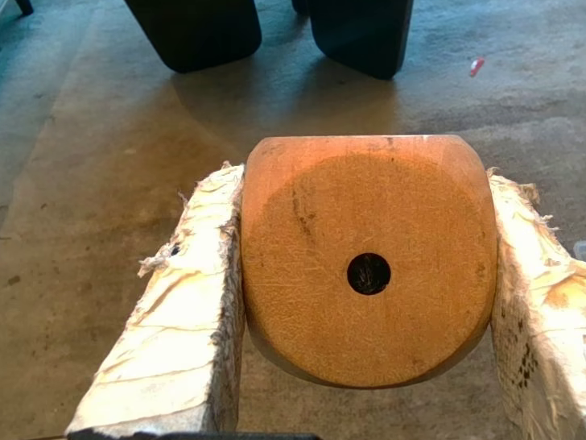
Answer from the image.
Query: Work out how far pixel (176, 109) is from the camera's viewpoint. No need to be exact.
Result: approximately 116 centimeters
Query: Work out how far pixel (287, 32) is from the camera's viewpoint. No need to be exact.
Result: approximately 129 centimeters
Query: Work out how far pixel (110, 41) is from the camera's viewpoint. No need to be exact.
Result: approximately 139 centimeters
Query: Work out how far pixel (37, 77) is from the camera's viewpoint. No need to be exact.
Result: approximately 133 centimeters
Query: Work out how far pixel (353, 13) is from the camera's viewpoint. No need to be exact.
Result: approximately 105 centimeters
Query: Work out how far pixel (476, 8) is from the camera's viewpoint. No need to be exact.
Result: approximately 123 centimeters
